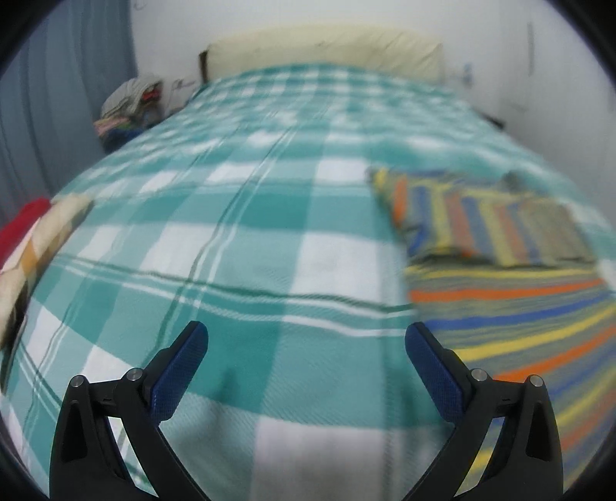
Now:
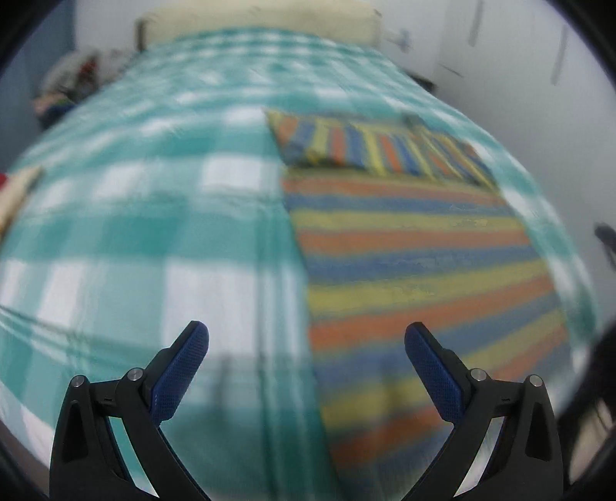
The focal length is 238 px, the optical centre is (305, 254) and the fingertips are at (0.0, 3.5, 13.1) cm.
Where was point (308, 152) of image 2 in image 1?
[430, 233]
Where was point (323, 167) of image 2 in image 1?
[449, 258]
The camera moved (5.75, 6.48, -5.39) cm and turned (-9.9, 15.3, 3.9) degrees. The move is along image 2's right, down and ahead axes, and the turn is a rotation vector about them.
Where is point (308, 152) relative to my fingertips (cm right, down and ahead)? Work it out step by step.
In image 1: (430, 233)
Lens distortion: too large to triangulate
Depth by eye ≈ 28.4 cm
Right of the camera ≈ 0.4 cm
Down from the camera ≈ -13.1 cm
From the fingertips = (right, down, depth) - fingertips = (0.4, -13.1, 28.4) - (0.0, 3.5, 13.1) = (0.4, -16.6, 15.3) cm
Between the fingers? no
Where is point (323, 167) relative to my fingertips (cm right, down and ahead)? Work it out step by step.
In image 1: (449, 258)
Lens distortion: too large to triangulate
Depth by eye ≈ 26.9 cm
Right of the camera ≈ 2.1 cm
Down from the camera ≈ -10.3 cm
From the fingertips = (right, down, depth) - fingertips = (2.1, -10.3, 26.9) - (0.0, 3.5, 13.1) = (2.1, -13.8, 13.8) cm
Between the fingers? no
